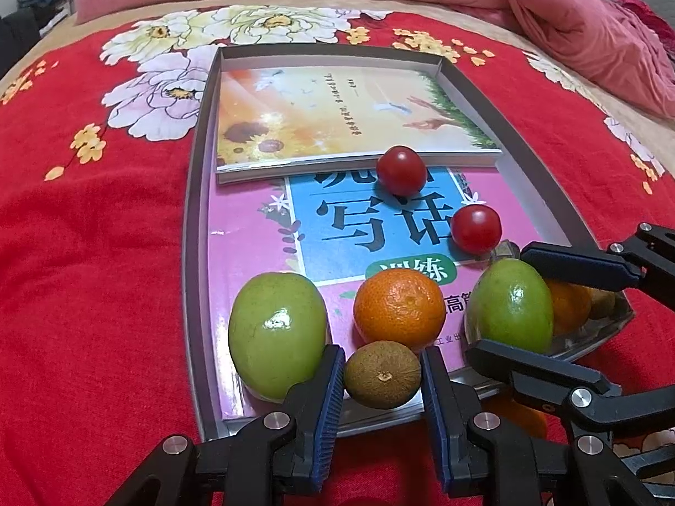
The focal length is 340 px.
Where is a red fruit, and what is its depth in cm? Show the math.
Position in the image: (399, 168)
Edges: (384, 154), (420, 190)
Apparent size = √((420 - 384)² + (190 - 154)²) = 51 px
Real size ≈ 3.0 cm
Distance = focal length × real size / apparent size = 340 × 3.0 / 51 = 20.0 cm
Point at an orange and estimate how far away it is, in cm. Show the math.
Position in the image: (399, 305)
Edges: (354, 299), (445, 316)
Apparent size = √((445 - 354)² + (316 - 299)²) = 93 px
Real size ≈ 3.8 cm
Distance = focal length × real size / apparent size = 340 × 3.8 / 93 = 13.9 cm
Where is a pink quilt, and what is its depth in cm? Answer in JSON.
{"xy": [550, 20], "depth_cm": 48.2}
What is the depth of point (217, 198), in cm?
17.5
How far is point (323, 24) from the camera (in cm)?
33.2
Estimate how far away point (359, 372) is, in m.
0.11
